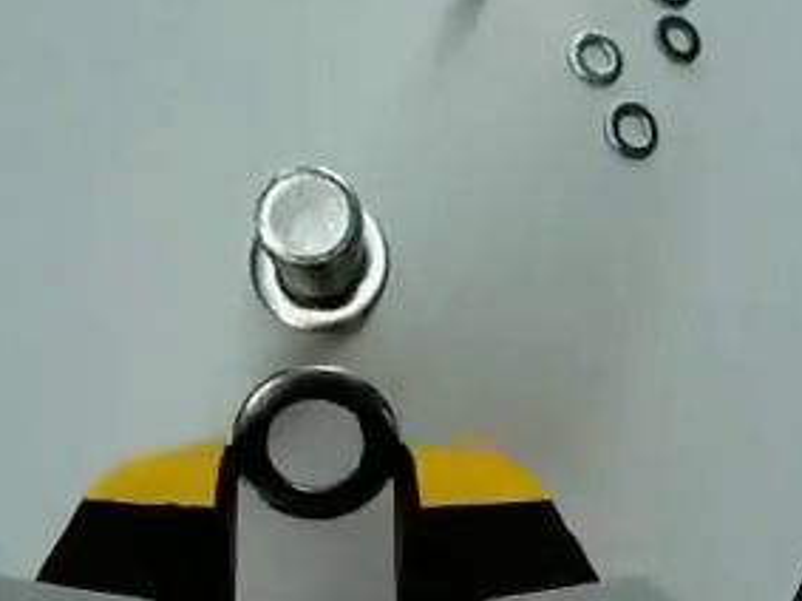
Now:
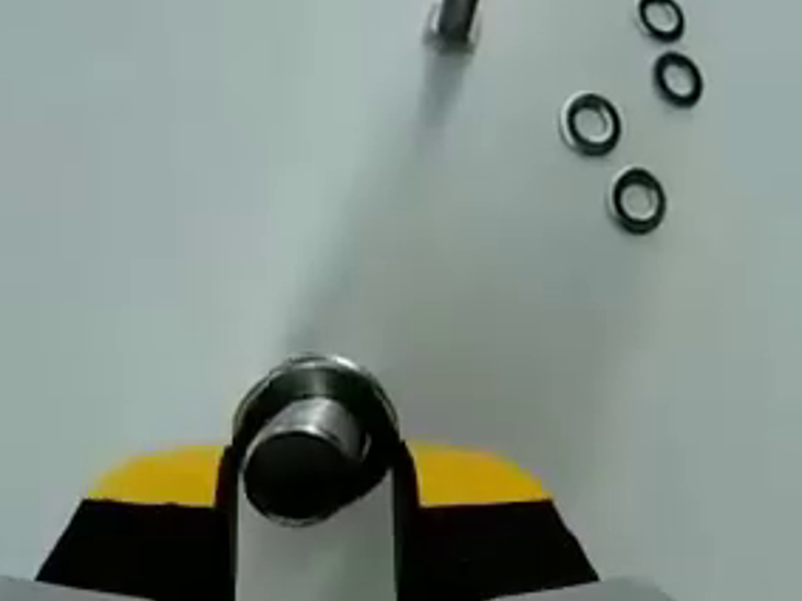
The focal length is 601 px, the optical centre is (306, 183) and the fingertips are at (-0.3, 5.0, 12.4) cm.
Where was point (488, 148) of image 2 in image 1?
[503, 66]
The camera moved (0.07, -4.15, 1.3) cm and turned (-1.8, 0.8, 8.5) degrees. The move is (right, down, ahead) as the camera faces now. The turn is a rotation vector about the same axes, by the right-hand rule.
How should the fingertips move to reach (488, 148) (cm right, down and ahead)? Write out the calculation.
In image 1: (503, 66)
Lens distortion: small
Without the rotation = (503, 66) rotated by (1.8, -0.8, -8.5) degrees = (474, 19)
Disparity in y = 19 - 148 = -129 px
Pixels from centre = 19 - 183 = -164 px
Depth = (focal length × move down - pixels from centre × move ahead) / disparity = (601 × (-4.15) - (-164) × 1.3) / (-129) = (-2494.15 - (-213.2)) / (-129) = -2280.95 / (-129) = 17.7 cm
Right of the camera ≈ 5.5 cm
Down from the camera ≈ -1.1 cm
From the fingertips = (right, down, depth) - fingertips = (5.5, -1.1, 17.7) - (-0.3, 5.0, 12.4) = (5.8, -6.1, 5.3) cm
Between the fingers? no
